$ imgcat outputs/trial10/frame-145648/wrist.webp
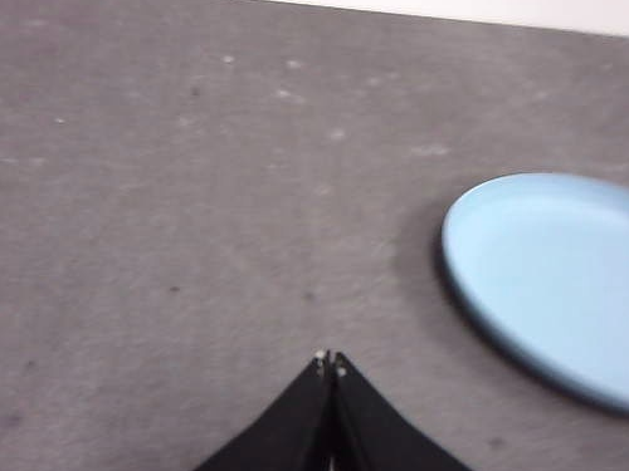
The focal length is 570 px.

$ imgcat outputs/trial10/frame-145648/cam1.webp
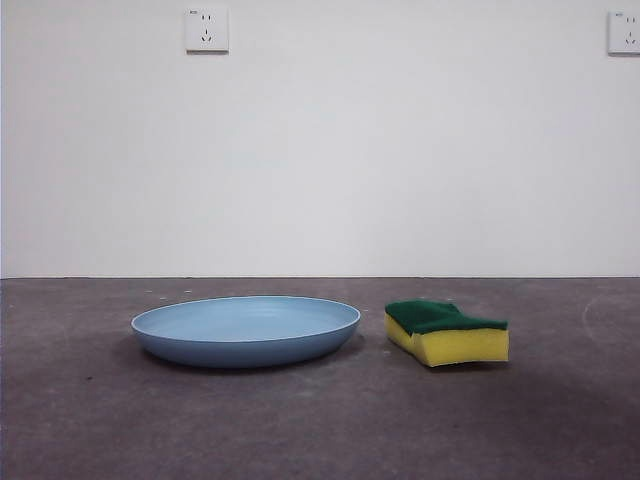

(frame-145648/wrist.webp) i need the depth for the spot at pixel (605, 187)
41.8 cm

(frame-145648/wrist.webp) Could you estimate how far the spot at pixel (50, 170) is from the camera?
38.5 cm

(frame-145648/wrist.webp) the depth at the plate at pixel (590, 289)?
35.2 cm

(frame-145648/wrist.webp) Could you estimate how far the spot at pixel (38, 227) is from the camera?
33.8 cm

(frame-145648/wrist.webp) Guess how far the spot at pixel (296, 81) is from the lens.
55.7 cm

